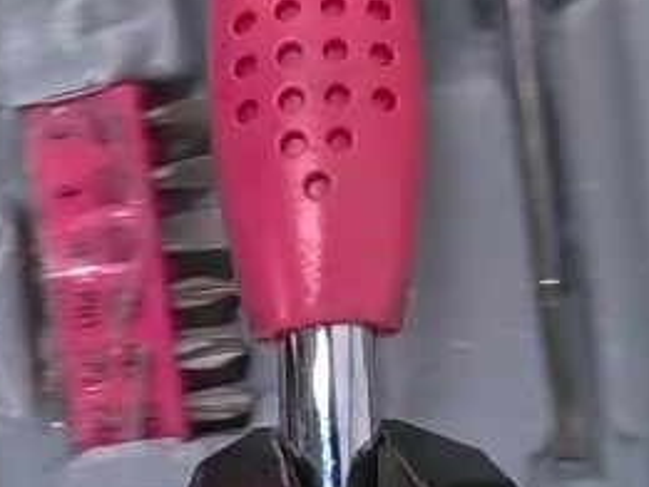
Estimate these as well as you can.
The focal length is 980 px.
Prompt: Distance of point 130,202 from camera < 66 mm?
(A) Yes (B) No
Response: (B)

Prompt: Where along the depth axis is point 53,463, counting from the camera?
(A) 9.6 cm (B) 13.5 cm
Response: (B)

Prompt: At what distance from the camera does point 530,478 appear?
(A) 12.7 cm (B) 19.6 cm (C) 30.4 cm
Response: (A)

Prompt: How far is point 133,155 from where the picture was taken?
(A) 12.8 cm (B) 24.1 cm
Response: (A)

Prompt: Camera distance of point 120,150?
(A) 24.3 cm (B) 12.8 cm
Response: (B)

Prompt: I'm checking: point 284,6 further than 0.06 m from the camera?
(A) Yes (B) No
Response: (A)

